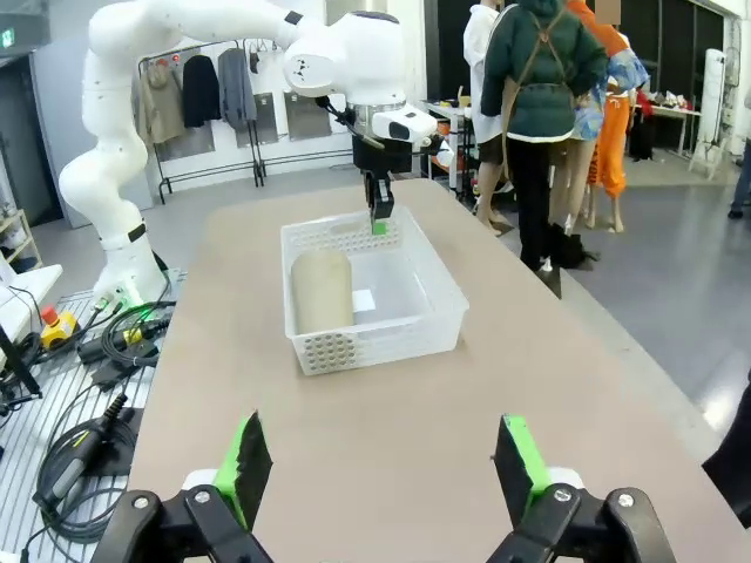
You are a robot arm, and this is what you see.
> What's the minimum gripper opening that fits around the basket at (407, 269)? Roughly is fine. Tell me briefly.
The basket at (407, 269) is roughly 21 cm across.
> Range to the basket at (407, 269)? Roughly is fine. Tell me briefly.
The range from the camera to the basket at (407, 269) is 70 cm.
